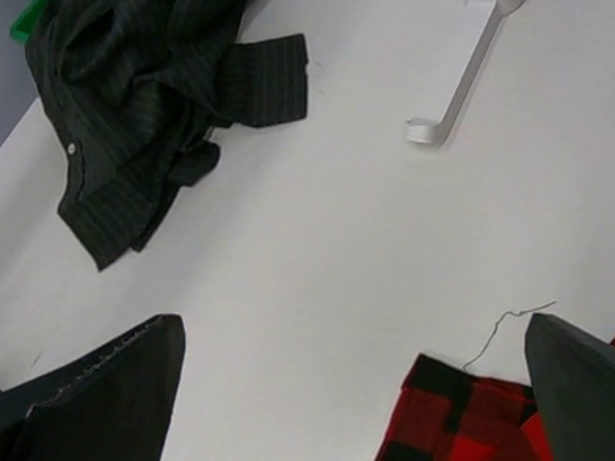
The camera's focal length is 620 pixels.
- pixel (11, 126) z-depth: 0.87 m
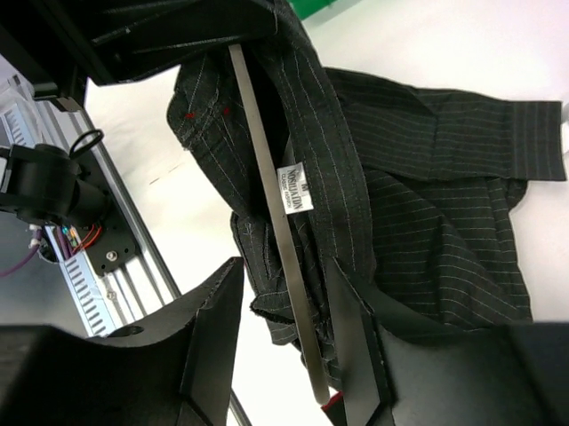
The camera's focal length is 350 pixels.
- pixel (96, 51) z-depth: 0.14 m
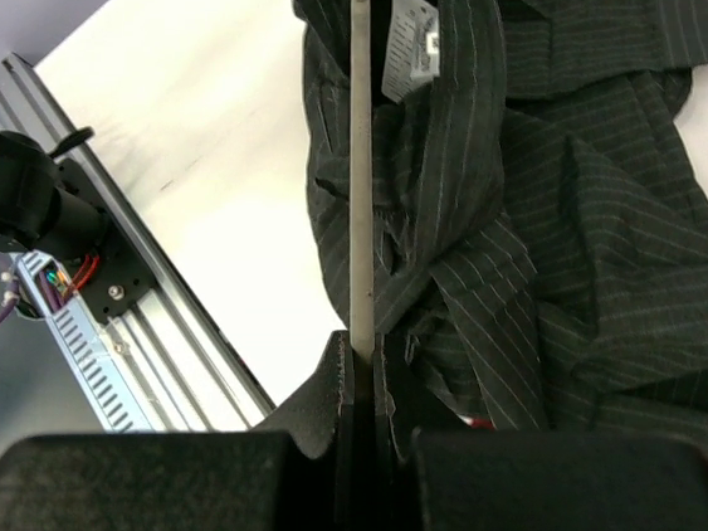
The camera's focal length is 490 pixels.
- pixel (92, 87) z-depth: 0.59 m
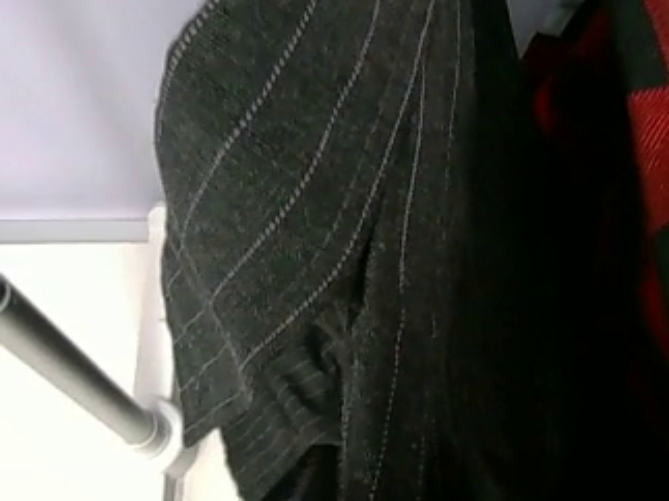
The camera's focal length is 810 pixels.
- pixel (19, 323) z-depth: 0.37 m
